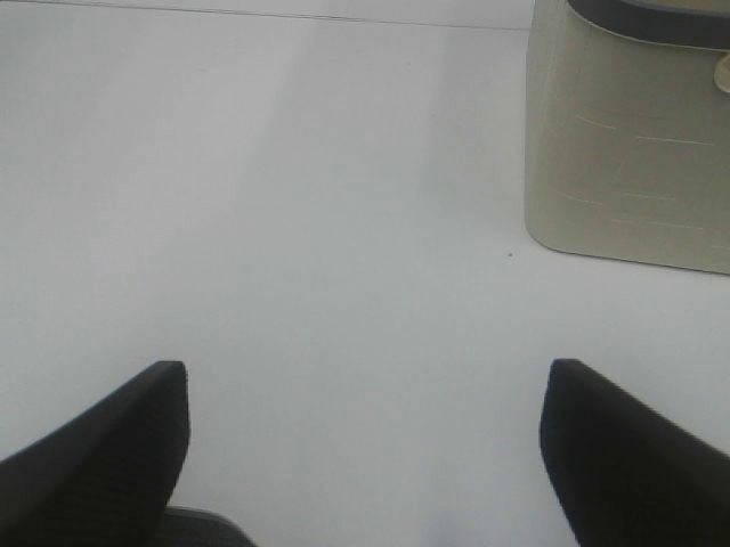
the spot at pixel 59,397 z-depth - 0.382 metres
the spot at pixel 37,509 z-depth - 0.067 metres
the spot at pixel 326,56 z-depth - 0.635 metres
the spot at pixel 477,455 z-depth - 0.356 metres
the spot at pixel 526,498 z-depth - 0.341 metres
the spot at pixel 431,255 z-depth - 0.456 metres
